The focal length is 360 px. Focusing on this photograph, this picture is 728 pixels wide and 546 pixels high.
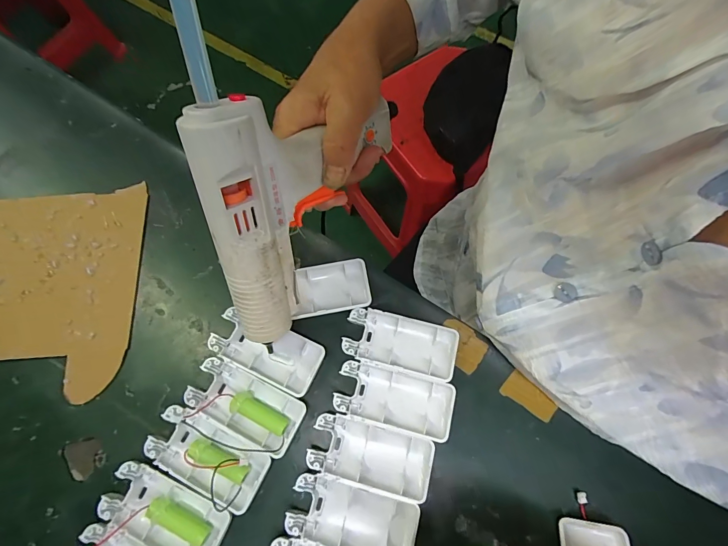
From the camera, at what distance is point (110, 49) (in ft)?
3.851

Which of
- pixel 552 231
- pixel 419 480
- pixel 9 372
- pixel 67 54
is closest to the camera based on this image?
pixel 552 231

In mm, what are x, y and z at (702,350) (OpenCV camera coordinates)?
(166, 38, 177)

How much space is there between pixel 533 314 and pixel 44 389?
39.7cm

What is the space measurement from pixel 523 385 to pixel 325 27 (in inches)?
66.17

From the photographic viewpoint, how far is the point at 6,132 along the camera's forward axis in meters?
0.383

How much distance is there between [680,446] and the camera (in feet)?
0.645

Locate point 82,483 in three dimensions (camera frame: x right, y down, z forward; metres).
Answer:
(-0.225, 0.168, 0.289)

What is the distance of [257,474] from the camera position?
0.288 metres

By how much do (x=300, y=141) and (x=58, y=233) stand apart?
0.272 meters

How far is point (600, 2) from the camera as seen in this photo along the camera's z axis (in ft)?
0.599

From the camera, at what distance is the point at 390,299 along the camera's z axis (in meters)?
0.336

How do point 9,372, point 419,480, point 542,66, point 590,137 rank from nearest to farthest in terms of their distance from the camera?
1. point 590,137
2. point 542,66
3. point 419,480
4. point 9,372

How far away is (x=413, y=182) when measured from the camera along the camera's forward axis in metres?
0.725

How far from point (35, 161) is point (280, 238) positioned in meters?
0.320

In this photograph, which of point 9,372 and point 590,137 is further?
point 9,372

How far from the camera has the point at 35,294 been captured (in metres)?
0.330

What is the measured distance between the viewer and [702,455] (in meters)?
0.190

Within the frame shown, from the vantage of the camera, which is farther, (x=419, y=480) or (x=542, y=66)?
(x=419, y=480)

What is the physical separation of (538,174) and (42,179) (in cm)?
46.5

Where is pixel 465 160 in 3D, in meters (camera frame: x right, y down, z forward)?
(0.189, -0.210, 0.674)

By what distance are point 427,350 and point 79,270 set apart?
0.329 m

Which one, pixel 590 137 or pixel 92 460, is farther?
pixel 92 460
